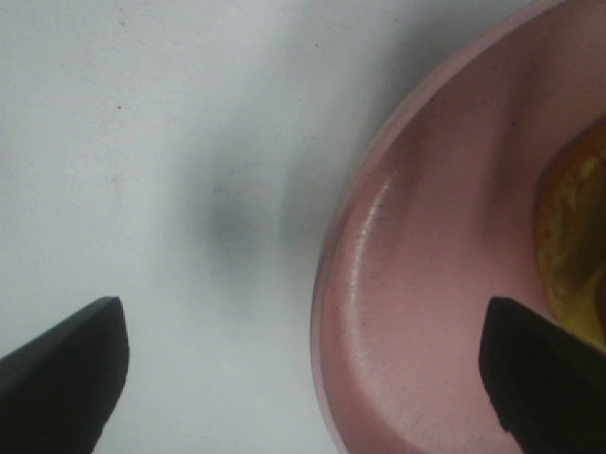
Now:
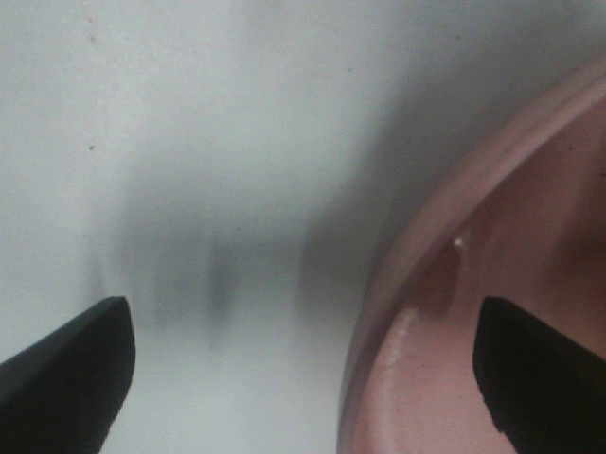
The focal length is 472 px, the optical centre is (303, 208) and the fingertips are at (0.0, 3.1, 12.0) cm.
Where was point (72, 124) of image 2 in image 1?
[105, 89]
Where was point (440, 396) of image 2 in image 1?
[398, 312]
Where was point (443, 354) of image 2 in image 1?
[398, 274]
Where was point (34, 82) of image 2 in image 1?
[76, 57]
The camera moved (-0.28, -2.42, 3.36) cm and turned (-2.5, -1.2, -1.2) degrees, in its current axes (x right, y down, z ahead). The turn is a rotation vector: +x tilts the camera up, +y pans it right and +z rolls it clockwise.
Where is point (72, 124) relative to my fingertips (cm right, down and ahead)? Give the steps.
Same point in image 1: (105, 89)
Lens distortion: small
Without the rotation = (105, 89) rotated by (2.5, 1.2, 1.2) degrees = (117, 64)
Disparity in y = 64 - 124 = -60 px
Pixels from centre = 64 - 208 = -144 px
Depth = (focal length * move down - pixels from centre * move ahead) / disparity = (472 * (-2.42) - (-144) * 3.36) / (-60) = (-1142.24 - (-483.84)) / (-60) = -658.4 / (-60) = 11.0 cm
Right of the camera = (x - centre x) * depth / focal length = (72 - 303) * 11.0 / 472 = -5.4 cm
Down from the camera = (y - centre y) * depth / focal length = (124 - 208) * 11.0 / 472 = -2.0 cm
Offset = (right, down, depth) - fingertips = (-5.4, -2.0, 11.0) - (0.0, 3.1, 12.0) = (-5.4, -5.1, -1.0) cm
Would the fingertips close on that exact spot? no
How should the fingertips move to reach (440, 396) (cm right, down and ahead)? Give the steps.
Same point in image 1: (398, 312)
Lens distortion: small
Without the rotation = (398, 312) rotated by (2.5, 1.2, 1.2) degrees = (405, 293)
Disparity in y = 293 - 396 = -103 px
Pixels from centre = 293 - 208 = 85 px
Depth = (focal length * move down - pixels from centre * move ahead) / disparity = (472 * (-2.42) - 85 * 3.36) / (-103) = (-1142.24 - 285.6) / (-103) = -1427.84 / (-103) = 13.9 cm
Right of the camera = (x - centre x) * depth / focal length = (440 - 303) * 13.9 / 472 = 4.0 cm
Down from the camera = (y - centre y) * depth / focal length = (396 - 208) * 13.9 / 472 = 5.5 cm
Offset = (right, down, depth) - fingertips = (4.0, 5.5, 13.9) - (0.0, 3.1, 12.0) = (4.0, 2.4, 1.9) cm
Would the fingertips close on that exact spot? no
